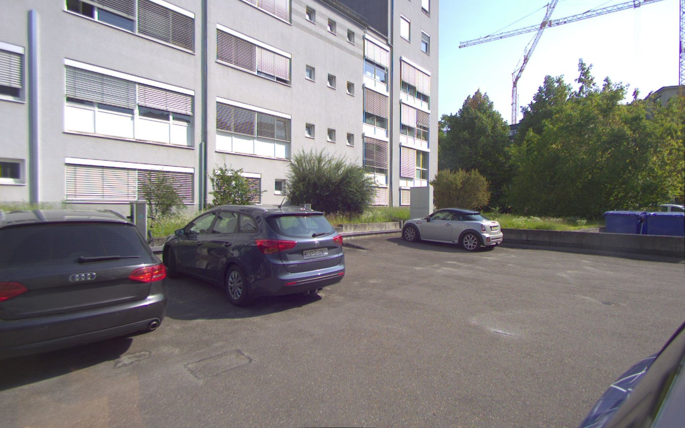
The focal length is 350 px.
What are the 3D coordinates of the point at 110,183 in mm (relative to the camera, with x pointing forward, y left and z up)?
(12434, 7991, 878)

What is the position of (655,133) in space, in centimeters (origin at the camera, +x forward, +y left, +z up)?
(1747, -1566, 364)

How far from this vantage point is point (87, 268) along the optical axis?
3.18 m

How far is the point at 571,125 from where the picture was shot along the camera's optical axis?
18.9m

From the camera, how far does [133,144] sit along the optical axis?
42.4 feet

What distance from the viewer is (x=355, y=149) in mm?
22171

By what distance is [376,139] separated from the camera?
78.1 ft

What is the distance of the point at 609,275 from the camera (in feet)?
25.0

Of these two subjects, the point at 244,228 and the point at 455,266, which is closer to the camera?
the point at 244,228

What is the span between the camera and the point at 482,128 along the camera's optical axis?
3621cm

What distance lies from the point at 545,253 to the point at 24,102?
16.5 meters

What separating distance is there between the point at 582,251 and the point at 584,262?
2054 millimetres

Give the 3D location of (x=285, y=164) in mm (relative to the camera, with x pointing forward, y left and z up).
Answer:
(18034, 2677, 2225)

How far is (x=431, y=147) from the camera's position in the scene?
96.1ft

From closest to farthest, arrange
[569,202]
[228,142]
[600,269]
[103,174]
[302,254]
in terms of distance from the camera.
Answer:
[302,254] → [600,269] → [103,174] → [228,142] → [569,202]

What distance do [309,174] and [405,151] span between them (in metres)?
14.2

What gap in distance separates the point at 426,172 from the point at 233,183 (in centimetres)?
1959

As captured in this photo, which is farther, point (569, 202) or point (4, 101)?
point (569, 202)

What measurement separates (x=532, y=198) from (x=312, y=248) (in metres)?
19.5

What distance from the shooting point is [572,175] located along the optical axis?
752 inches

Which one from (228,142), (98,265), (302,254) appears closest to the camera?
(98,265)

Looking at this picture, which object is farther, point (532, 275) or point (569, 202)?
point (569, 202)

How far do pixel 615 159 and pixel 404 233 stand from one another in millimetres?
12949
